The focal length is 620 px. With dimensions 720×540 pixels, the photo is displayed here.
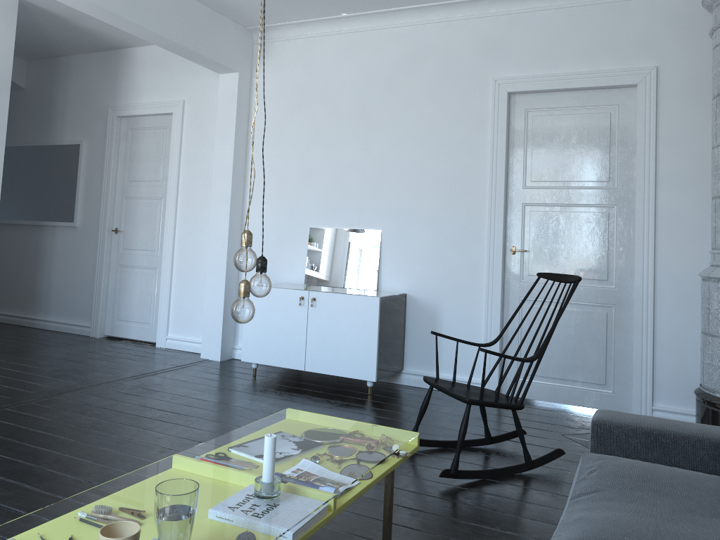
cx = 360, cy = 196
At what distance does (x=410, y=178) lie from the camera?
514cm

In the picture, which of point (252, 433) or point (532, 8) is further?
point (252, 433)

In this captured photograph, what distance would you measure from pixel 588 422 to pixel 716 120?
2118 millimetres

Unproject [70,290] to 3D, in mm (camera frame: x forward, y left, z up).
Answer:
(6746, 3152, -1023)

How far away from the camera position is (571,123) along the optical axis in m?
4.67

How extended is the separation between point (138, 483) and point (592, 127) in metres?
5.95

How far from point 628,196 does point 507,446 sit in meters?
2.01

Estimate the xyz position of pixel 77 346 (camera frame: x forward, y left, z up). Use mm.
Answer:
(5930, 2704, -1444)

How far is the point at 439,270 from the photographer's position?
496 cm

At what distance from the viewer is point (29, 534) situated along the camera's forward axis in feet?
21.7

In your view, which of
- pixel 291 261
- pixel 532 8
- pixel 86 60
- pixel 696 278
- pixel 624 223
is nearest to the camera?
pixel 696 278

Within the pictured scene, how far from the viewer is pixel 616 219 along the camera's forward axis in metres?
4.47

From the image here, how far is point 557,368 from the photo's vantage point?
4.56 metres

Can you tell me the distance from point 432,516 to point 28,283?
605 centimetres

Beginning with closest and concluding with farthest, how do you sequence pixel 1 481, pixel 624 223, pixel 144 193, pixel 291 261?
1. pixel 1 481
2. pixel 624 223
3. pixel 291 261
4. pixel 144 193

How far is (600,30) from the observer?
459 cm

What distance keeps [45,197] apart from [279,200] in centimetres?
313

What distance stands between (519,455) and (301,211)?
9.46 feet

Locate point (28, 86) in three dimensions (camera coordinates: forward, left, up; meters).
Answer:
(7.36, 3.94, 1.31)

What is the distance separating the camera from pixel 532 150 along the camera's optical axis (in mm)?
4778

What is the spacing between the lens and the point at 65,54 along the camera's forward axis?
23.2 ft

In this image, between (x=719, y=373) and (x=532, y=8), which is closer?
(x=719, y=373)

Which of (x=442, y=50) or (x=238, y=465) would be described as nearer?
(x=442, y=50)
